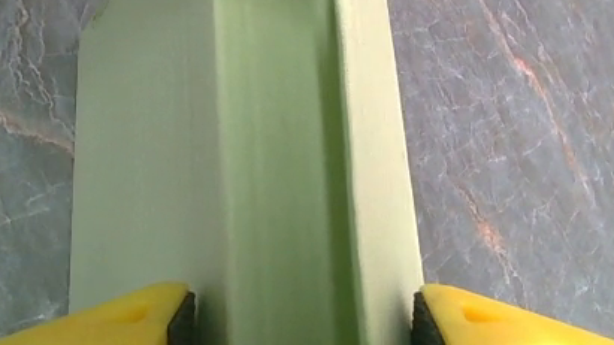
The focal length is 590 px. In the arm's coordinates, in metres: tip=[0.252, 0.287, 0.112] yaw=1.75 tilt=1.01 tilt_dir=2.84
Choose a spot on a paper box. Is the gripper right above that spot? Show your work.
Paper box: pixel (269, 114)
Going straight down, the gripper lands at: (307, 313)
Gap right in the picture ≈ -0.014 m
Gap up in the picture ≈ 0.028 m
Picture right, in the arm's axes = (cos(yaw), sin(yaw)) = (cos(1.75), sin(1.75)) = (-0.178, 0.984)
Picture up, in the arm's axes = (-sin(yaw), cos(yaw)) = (-0.984, -0.178)
Move = gap right × picture right + gap up × picture up = -0.014 × (-0.178, 0.984) + 0.028 × (-0.984, -0.178) = (-0.025, -0.019) m
Target = tip + move = (0.252, 0.287) + (-0.025, -0.019) = (0.227, 0.268) m
Distance to move = √((-0.025)² + (-0.019)²) = 0.031 m
Lined up (within 0.02 m)? 0.031 ≥ 0.02, so no
